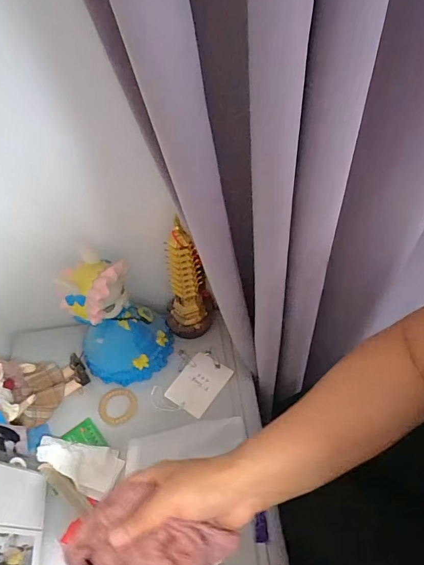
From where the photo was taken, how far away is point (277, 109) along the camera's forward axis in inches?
15.50

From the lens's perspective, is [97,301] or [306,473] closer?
[306,473]

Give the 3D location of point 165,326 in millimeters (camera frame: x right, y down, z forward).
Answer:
(-79, 74, 676)

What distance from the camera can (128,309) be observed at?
60.0 centimetres

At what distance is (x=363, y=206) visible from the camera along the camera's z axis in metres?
0.442

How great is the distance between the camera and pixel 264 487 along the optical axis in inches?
12.79

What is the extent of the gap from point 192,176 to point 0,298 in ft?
1.398

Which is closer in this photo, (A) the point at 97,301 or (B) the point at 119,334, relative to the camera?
(A) the point at 97,301

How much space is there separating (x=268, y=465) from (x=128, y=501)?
12.2cm

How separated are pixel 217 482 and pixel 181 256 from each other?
12.45 inches

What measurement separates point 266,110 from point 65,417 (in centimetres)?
49.5

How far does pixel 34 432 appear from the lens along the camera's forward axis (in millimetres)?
568

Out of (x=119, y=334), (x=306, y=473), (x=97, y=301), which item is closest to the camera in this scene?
(x=306, y=473)

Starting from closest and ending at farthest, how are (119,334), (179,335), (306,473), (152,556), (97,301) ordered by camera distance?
1. (152,556)
2. (306,473)
3. (97,301)
4. (119,334)
5. (179,335)

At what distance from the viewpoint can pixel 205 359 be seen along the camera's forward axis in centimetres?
64.4

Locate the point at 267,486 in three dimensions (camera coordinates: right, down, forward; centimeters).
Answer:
(4.6, 16.9, 32.4)

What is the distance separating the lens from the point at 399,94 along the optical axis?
33.2cm

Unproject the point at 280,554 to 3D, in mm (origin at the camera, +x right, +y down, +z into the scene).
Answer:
(84, 333, 472)

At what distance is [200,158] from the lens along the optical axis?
0.377 m

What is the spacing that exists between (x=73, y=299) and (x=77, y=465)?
0.224m

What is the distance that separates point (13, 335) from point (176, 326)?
0.273 meters

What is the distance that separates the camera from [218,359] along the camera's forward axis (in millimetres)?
647

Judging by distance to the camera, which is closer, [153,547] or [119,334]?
[153,547]
